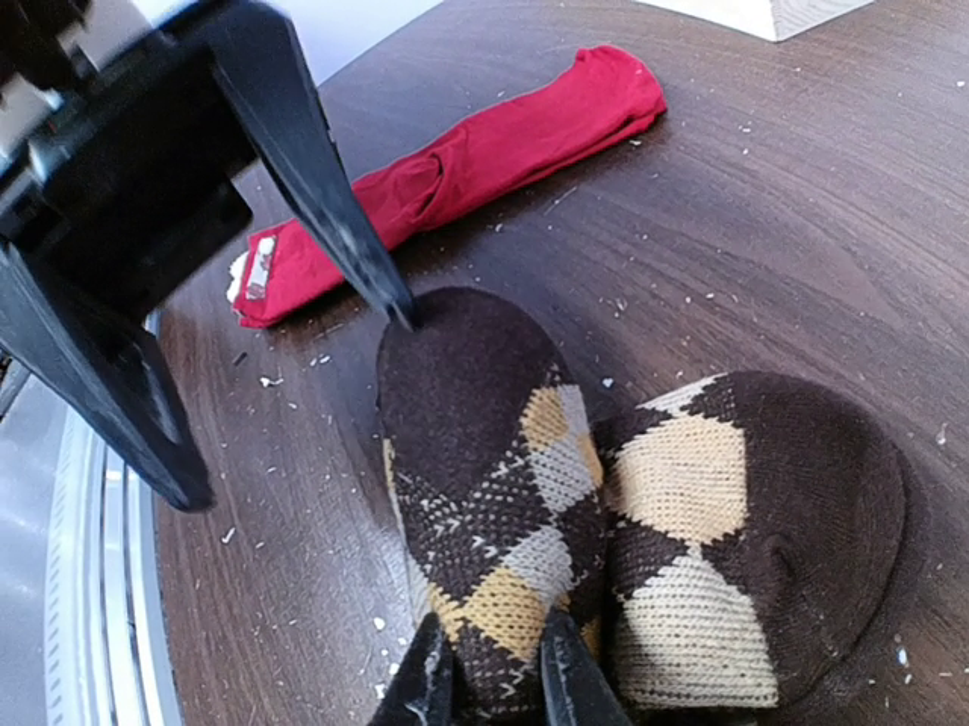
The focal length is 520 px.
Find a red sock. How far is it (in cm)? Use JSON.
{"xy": [471, 159], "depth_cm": 22.8}
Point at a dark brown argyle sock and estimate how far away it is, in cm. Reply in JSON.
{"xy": [500, 456], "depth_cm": 9.2}
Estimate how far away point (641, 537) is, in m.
0.09
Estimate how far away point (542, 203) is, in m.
0.20
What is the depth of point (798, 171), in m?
0.15
